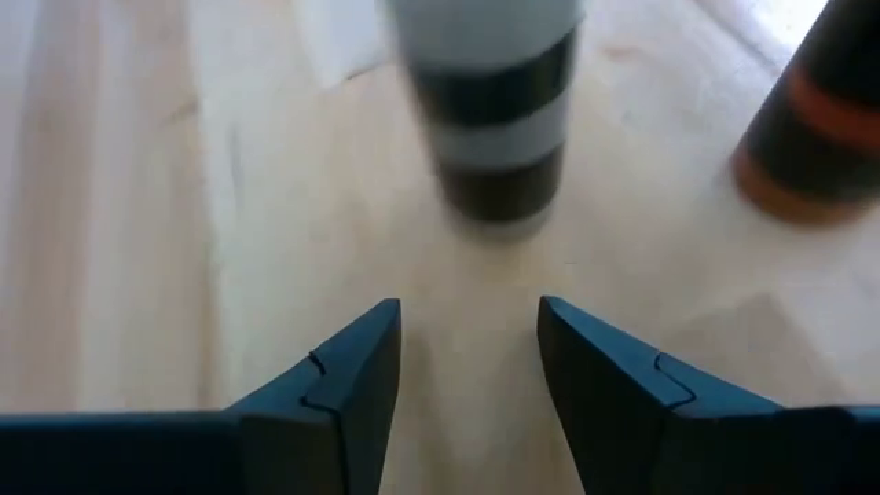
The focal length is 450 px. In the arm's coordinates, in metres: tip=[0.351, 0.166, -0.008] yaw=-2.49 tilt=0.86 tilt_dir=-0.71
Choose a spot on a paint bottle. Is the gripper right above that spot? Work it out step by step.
Paint bottle: pixel (807, 153)
Going straight down, the gripper lands at: (483, 324)
Error right in the image: about 0.074 m
Error up in the image: about 0.028 m
Image right, in the arm's axes = (cos(yaw), sin(yaw)) = (cos(-2.49), sin(-2.49)) = (-0.795, -0.606)
Image up, in the arm's axes = (-sin(yaw), cos(yaw)) = (0.606, -0.795)
Move = error right * image right + error up * image up = 0.074 * (-0.795, -0.606) + 0.028 * (0.606, -0.795) = (-0.042, -0.067) m
New position = tip + move = (0.351, 0.166) + (-0.042, -0.067) = (0.309, 0.099) m
Distance to move = sqrt((-0.042)^2 + (-0.067)^2) = 0.079 m
Lined up (within 0.02 m)? 0.079 >= 0.02, so no
